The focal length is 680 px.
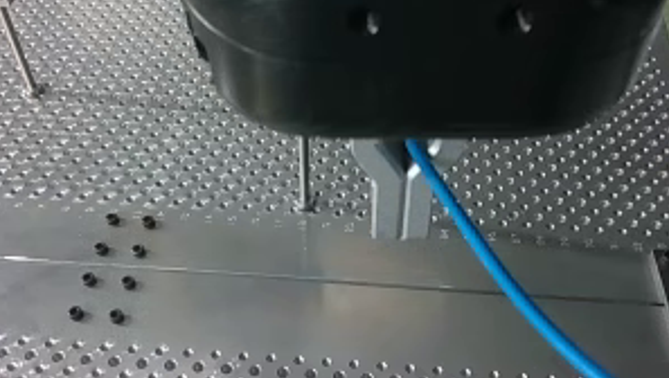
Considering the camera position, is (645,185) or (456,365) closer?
(456,365)

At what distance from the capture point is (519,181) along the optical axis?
0.61 metres

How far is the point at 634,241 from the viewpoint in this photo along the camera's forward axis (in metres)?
0.57

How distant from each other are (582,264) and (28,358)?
42.7cm

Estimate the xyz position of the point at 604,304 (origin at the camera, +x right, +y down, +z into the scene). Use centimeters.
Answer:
(20.9, 9.0, 53.0)

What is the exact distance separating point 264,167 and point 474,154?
7.67 inches

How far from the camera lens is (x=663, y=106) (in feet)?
2.25

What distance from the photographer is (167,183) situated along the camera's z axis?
60.6 centimetres

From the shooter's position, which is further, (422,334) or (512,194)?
(512,194)

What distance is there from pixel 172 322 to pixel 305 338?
0.10 m

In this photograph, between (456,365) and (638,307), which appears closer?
(456,365)

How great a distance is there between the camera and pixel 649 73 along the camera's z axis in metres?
0.72

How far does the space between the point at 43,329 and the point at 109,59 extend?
1.049ft

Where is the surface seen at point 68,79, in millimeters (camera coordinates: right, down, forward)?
(-268, -111, 697)

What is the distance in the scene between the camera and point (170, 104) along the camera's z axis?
675 mm

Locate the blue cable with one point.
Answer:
(492,273)

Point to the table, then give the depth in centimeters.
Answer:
[143, 118], 66.1 centimeters

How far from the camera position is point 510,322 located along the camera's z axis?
0.52 meters

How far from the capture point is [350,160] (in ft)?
2.06
